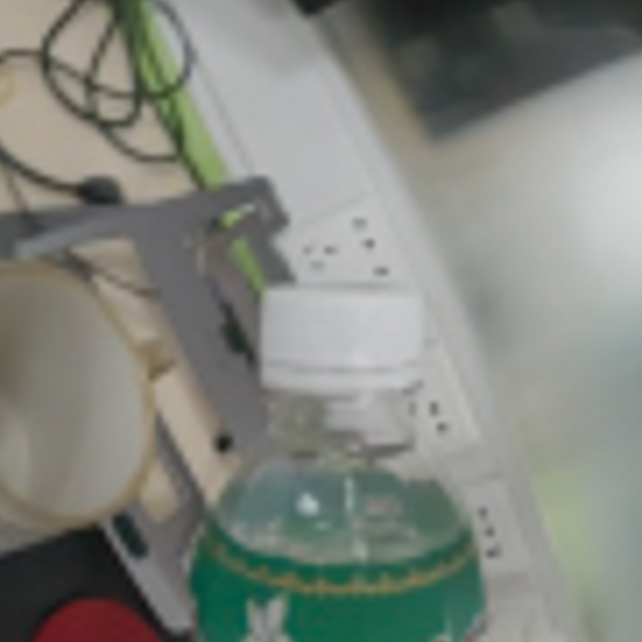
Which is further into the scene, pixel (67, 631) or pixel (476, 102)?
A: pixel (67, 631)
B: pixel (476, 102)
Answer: B: pixel (476, 102)
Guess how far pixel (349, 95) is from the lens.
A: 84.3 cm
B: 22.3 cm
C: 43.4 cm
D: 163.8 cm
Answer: C: 43.4 cm
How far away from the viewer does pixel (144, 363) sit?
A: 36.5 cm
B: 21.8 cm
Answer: B: 21.8 cm
